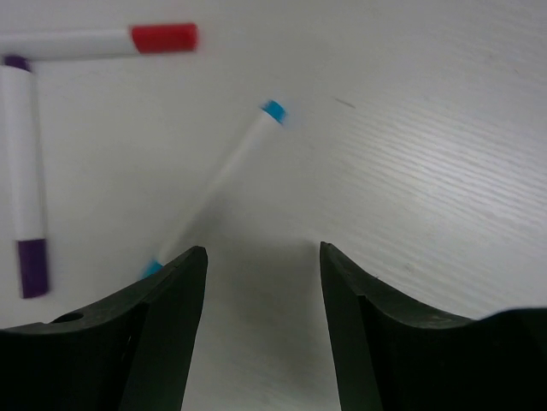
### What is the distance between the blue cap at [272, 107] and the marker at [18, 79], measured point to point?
13 cm

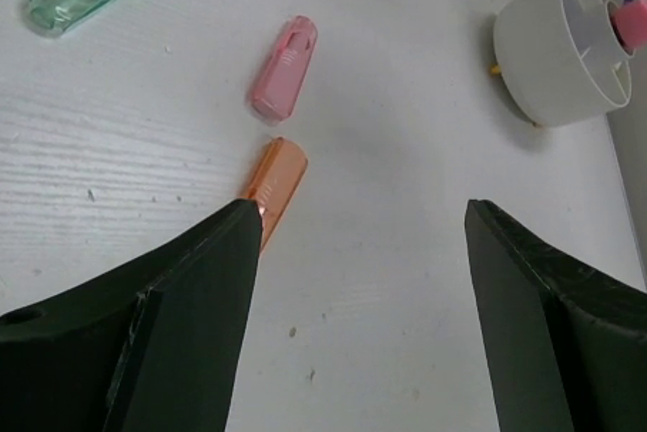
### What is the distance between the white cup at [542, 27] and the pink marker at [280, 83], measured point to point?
29 cm

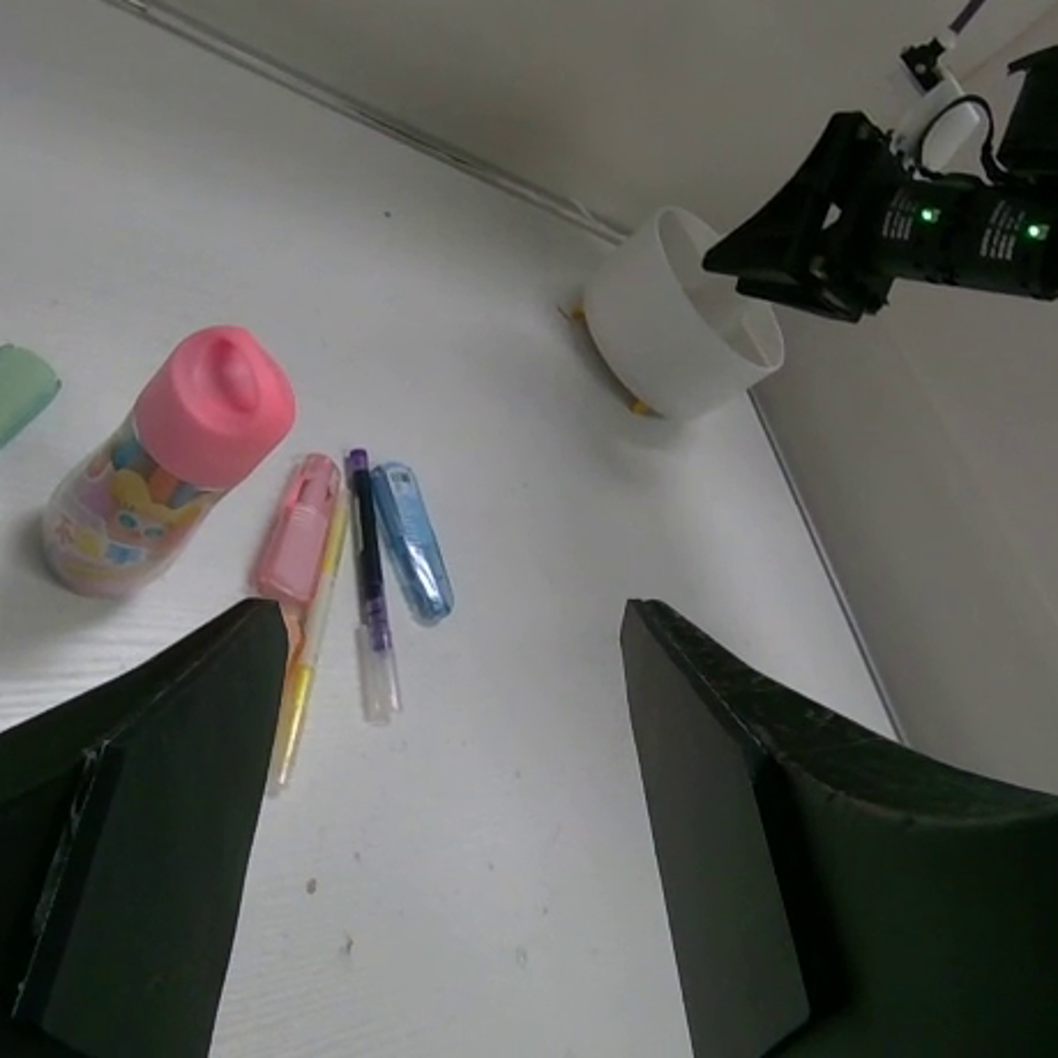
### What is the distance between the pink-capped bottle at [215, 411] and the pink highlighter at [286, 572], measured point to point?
14 cm

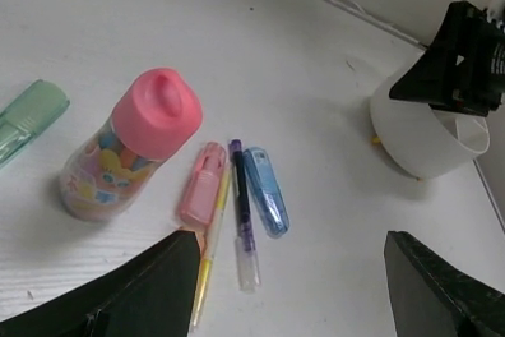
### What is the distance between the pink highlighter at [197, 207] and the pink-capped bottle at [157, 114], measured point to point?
14 cm

